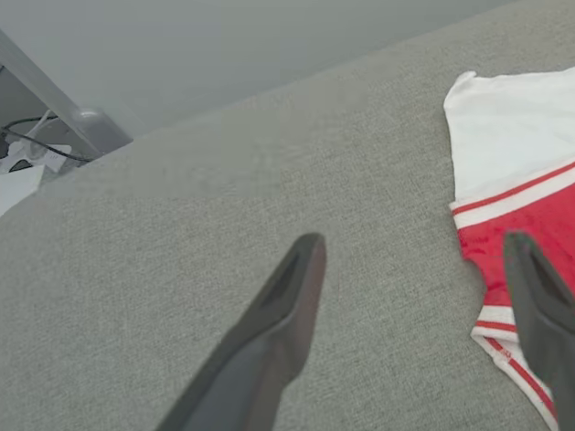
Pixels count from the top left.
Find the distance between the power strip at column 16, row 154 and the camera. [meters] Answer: Its depth is about 1.038 m.
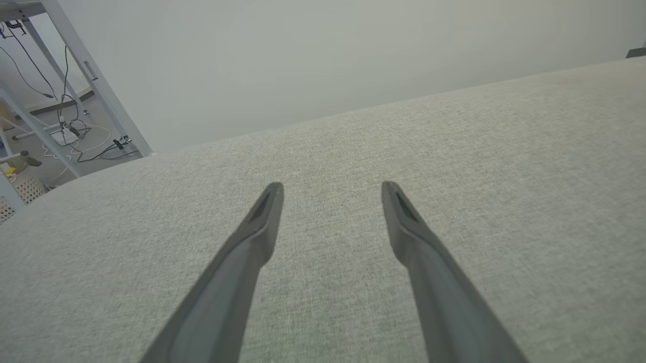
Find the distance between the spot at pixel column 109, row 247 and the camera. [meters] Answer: Its depth is about 0.172 m.
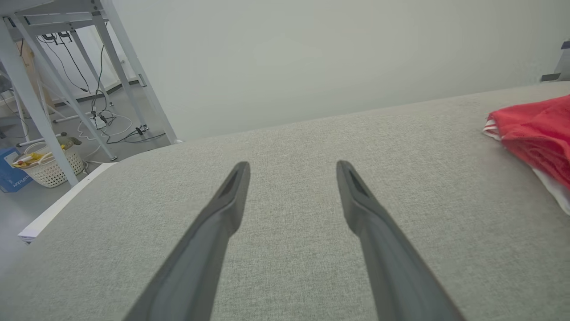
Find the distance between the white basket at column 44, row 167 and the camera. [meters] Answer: Its depth is about 1.010 m.
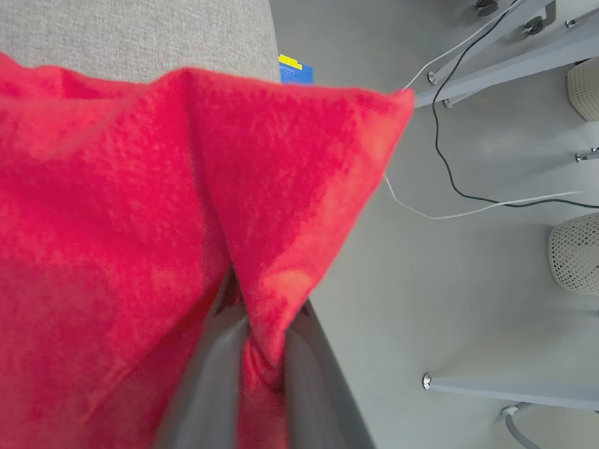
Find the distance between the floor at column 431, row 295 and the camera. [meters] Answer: Its depth is about 1.066 m.
